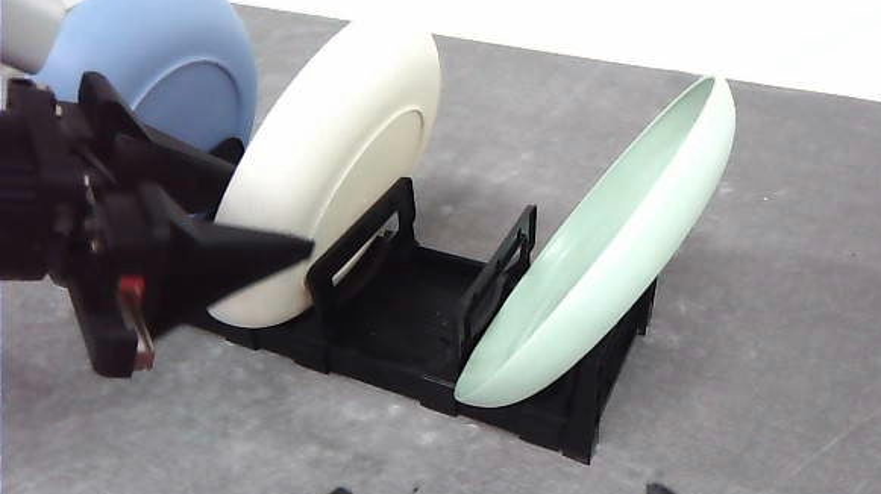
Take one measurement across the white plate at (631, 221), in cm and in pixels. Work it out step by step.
Physical size ≈ 16.4 cm
Edge pixels: (480, 404), (732, 102)
Apparent size = sqrt((732 - 480)^2 + (404 - 102)^2) = 393 px
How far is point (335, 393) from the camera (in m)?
0.405
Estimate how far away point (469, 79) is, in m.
0.686
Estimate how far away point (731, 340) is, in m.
0.424
